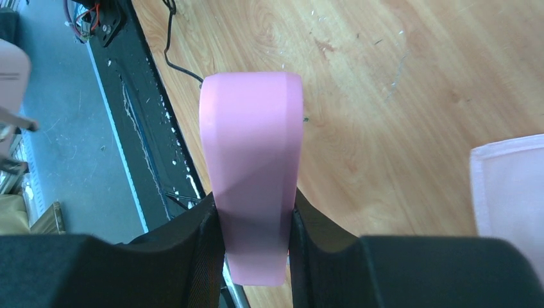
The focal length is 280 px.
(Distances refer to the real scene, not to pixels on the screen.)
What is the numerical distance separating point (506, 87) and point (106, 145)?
0.510 metres

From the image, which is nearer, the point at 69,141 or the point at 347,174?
the point at 347,174

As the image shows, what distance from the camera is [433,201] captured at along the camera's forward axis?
0.202 metres

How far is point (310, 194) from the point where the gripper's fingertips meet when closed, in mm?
117

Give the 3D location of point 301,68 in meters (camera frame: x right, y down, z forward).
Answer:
(0.031, -0.079, 0.260)

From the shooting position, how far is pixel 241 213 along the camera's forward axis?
104mm

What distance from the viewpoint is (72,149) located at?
20.77 inches

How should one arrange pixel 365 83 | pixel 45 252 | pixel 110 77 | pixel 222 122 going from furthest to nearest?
pixel 110 77
pixel 365 83
pixel 222 122
pixel 45 252

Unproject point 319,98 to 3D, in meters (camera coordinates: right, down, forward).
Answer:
(0.046, -0.049, 0.251)

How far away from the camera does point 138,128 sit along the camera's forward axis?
0.405m

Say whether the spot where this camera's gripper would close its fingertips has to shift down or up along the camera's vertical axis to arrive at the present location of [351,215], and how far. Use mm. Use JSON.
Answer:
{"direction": "down", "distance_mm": 34}

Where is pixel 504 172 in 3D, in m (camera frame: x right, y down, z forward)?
(0.152, 0.013, 0.177)

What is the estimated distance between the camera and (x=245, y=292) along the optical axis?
300 millimetres

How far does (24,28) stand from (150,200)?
62.7cm

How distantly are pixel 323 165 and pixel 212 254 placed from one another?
166 mm

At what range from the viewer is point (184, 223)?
0.088m

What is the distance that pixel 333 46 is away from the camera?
242 millimetres

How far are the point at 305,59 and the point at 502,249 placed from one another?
0.805 ft

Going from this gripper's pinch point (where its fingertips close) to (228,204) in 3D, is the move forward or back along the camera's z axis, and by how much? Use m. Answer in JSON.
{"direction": "back", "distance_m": 0.048}

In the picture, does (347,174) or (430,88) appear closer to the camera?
(430,88)

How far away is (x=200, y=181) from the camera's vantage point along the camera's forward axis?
33.8 centimetres

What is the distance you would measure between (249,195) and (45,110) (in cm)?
70.2

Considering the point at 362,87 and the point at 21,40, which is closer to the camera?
the point at 362,87

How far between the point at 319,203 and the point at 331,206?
11 mm

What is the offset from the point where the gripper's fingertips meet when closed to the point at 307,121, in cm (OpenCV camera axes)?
(4.1, -4.8, 10.8)

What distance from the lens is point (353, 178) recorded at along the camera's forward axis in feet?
0.768

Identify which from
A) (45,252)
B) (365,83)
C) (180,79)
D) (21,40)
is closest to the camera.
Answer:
(45,252)
